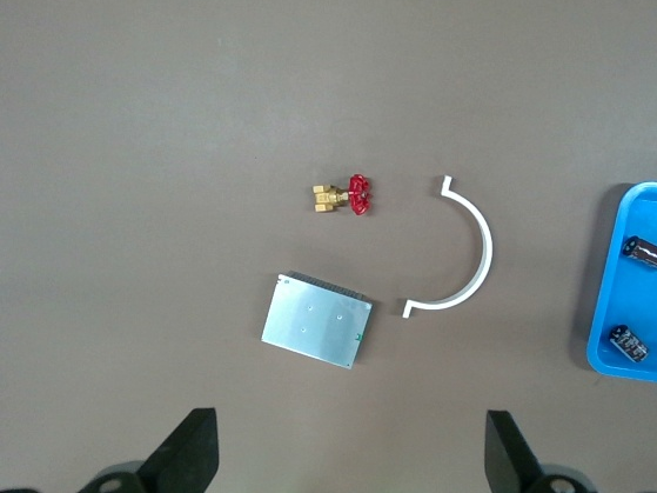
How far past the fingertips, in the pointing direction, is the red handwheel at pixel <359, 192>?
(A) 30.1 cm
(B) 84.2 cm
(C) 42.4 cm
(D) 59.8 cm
C
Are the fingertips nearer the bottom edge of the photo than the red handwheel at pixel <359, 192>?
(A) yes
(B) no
A
